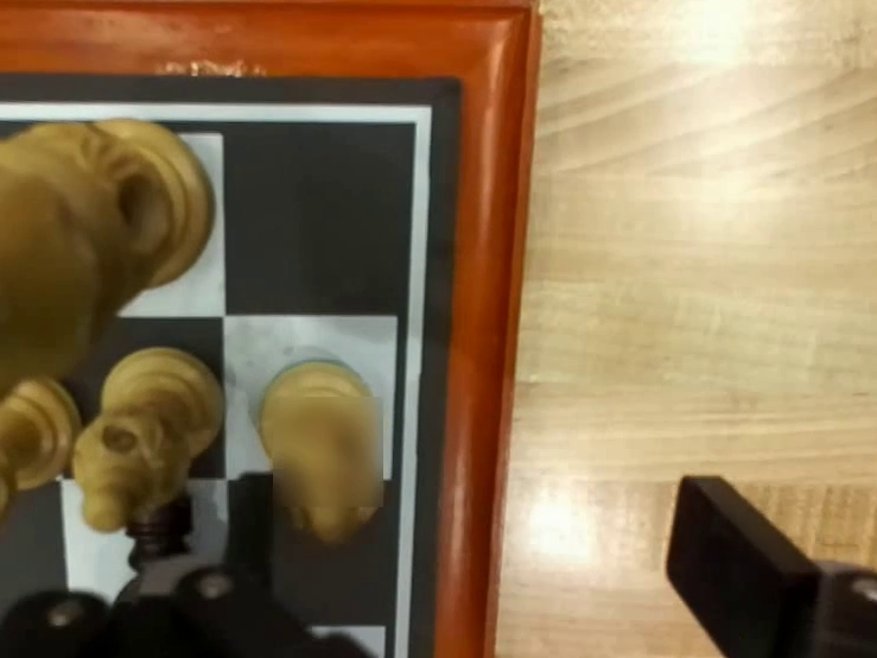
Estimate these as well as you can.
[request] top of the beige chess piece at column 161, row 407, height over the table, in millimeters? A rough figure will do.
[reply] Around 87 millimetres.
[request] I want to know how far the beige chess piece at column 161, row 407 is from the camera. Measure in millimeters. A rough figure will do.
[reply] Around 185 millimetres.
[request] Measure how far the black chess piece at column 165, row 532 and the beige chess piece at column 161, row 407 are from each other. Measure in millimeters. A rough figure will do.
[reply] Around 32 millimetres.
